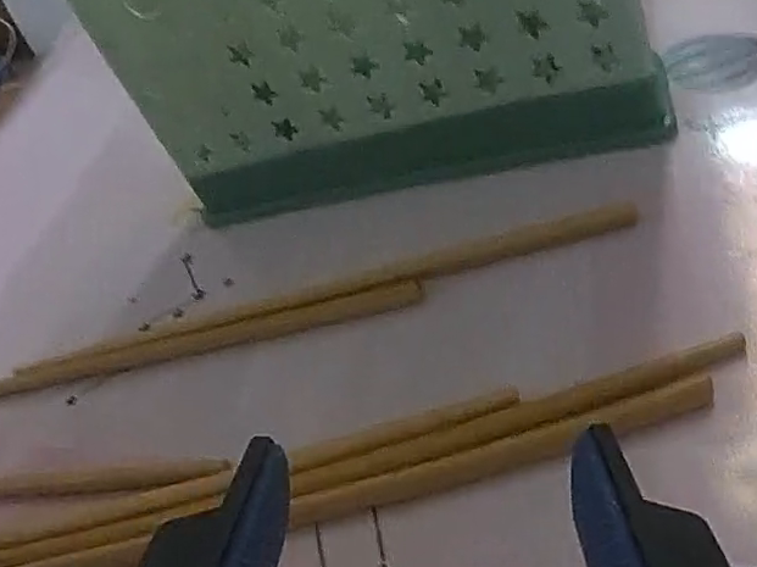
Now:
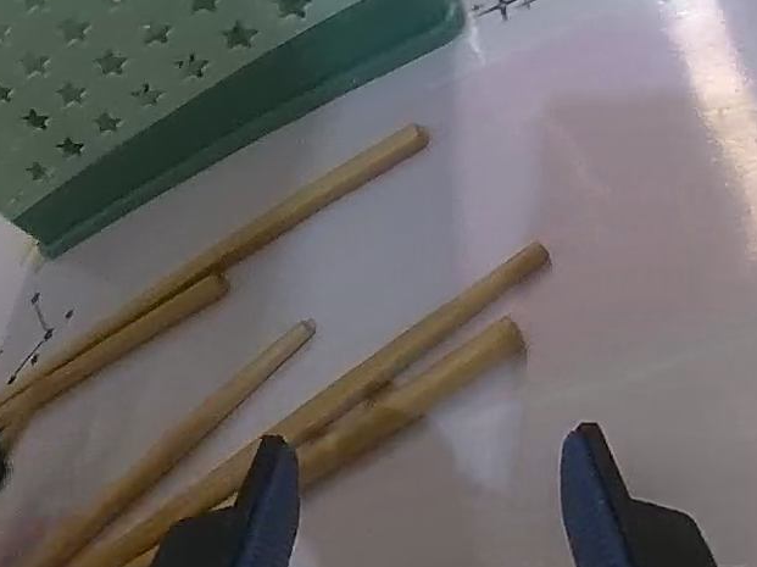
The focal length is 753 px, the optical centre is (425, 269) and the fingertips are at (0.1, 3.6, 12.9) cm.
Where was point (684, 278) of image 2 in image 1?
out of view
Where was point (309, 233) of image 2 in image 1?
[518, 269]
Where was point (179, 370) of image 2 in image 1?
[357, 360]
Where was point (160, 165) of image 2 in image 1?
[363, 172]
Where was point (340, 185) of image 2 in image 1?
[556, 236]
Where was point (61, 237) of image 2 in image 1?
[237, 209]
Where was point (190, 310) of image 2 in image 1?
[377, 308]
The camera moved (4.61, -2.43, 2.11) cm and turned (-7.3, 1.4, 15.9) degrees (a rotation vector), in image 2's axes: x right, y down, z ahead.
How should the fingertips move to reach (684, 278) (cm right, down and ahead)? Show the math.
Same point in image 1: out of view, so can't triangulate
Estimated depth ≈ 14.0 cm
Right of the camera ≈ 5.0 cm
Down from the camera ≈ 0.2 cm
From the fingertips = (right, down, depth) - fingertips = (5.0, 0.2, 14.0) - (0.1, 3.6, 12.9) = (4.9, -3.4, 1.1) cm
Between the fingers? no
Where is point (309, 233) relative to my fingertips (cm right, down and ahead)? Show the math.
Same point in image 1: (518, 269)
Lens distortion: small
Corrected for the turn = (518, 269) rotated by (7.3, -1.4, -15.9) degrees = (484, 151)
Parallax in x = 484 - 309 = 175 px
Pixels from centre = 484 - 425 = 59 px
Depth = (focal length * move right - pixels from centre * move ahead) / parallax = (753 * 4.61 - 59 * 2.11) / 175 = (3471.33 - 124.49) / 175 = 3346.84 / 175 = 19.1 cm
Right of the camera = (x - centre x) * depth / focal length = (309 - 425) * 19.1 / 753 = -2.9 cm
Down from the camera = (y - centre y) * depth / focal length = (233 - 269) * 19.1 / 753 = -0.9 cm
From the fingertips = (right, down, depth) - fingertips = (-2.9, -0.9, 19.1) - (0.1, 3.6, 12.9) = (-3.0, -4.5, 6.2) cm
Between the fingers? no
